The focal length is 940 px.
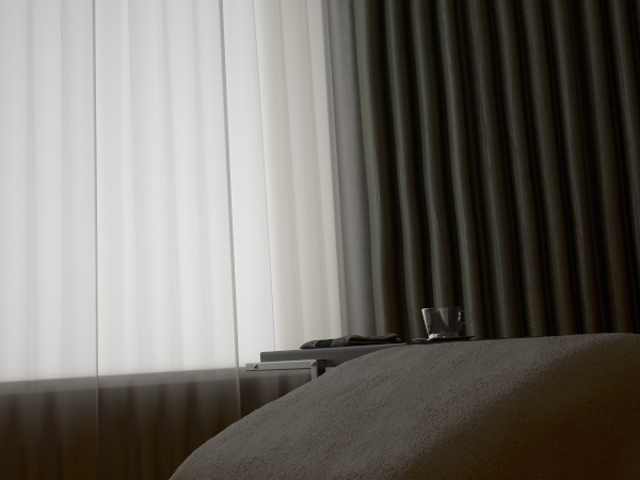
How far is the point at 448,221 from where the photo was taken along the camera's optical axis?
323 centimetres

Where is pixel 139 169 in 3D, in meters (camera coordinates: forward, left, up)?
(2.91, 0.56, 0.22)

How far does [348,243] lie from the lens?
3286mm

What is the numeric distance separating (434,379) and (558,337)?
199 mm

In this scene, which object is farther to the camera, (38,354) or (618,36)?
(618,36)

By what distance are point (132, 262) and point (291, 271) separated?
55 cm

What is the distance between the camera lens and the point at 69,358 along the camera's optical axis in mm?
2708

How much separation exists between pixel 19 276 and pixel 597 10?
2080mm

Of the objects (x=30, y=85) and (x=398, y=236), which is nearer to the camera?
(x=30, y=85)

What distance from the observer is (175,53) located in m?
3.06

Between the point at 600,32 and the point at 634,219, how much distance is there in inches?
25.4

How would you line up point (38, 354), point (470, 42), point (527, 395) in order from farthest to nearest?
point (470, 42) → point (38, 354) → point (527, 395)

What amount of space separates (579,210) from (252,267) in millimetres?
1102

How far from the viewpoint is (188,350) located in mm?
2964

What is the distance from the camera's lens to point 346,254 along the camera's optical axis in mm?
3271

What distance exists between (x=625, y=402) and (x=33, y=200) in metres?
1.93

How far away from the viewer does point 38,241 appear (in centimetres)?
273

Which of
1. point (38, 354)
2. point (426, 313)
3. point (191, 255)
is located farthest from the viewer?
point (191, 255)

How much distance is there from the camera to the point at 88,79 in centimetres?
287

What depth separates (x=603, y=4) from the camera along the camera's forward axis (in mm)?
3285

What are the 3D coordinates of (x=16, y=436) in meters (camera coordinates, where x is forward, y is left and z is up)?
(2.65, 0.85, -0.55)

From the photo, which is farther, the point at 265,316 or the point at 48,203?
the point at 265,316

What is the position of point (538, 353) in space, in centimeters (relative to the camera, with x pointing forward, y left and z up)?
(131, -30, -16)
